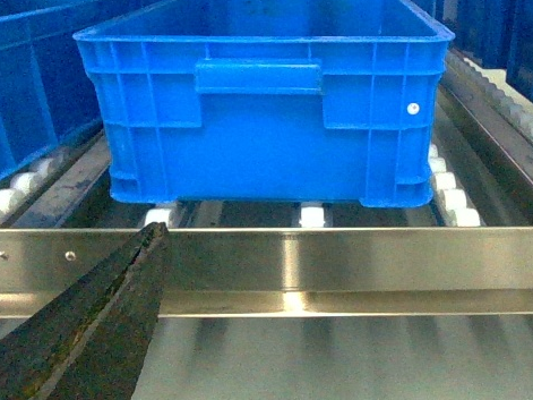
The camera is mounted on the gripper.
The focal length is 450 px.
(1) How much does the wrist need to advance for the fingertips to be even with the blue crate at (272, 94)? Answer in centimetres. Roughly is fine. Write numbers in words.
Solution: Twenty-eight centimetres
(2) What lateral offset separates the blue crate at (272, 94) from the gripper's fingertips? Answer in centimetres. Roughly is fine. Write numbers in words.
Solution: Five centimetres to the left
